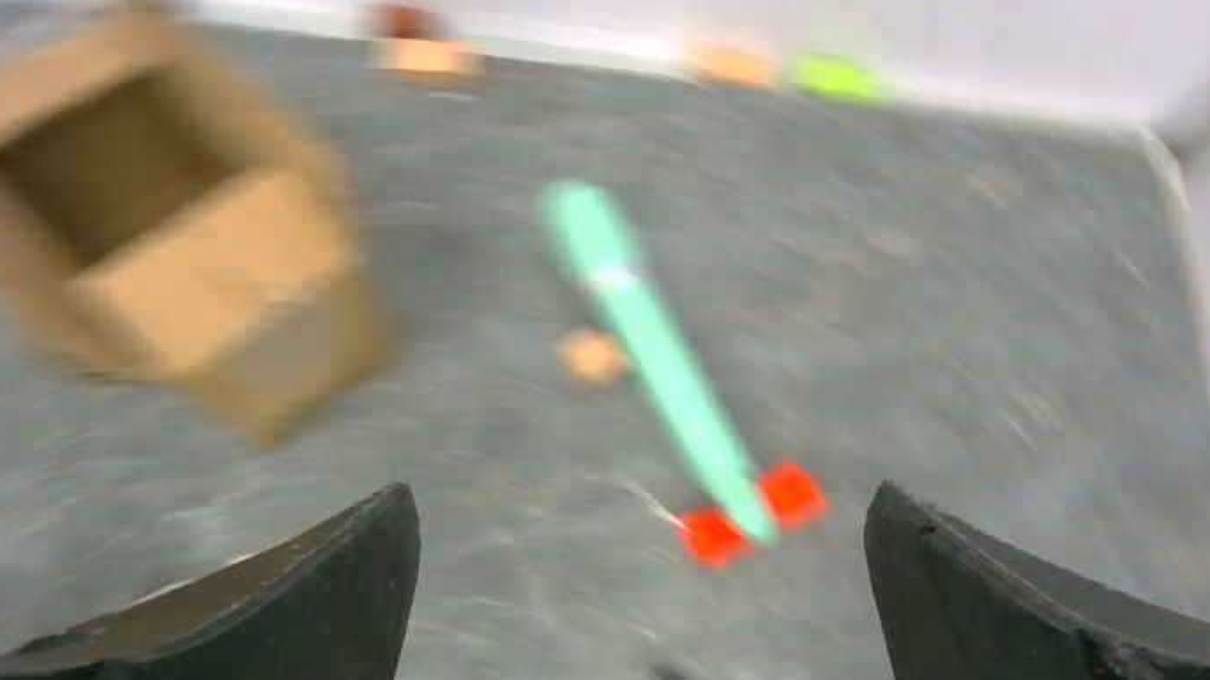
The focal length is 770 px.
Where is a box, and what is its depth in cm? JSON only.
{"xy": [133, 191], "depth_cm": 42.0}
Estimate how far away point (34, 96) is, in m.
0.33
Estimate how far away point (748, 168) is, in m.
0.52
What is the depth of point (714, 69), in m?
0.54
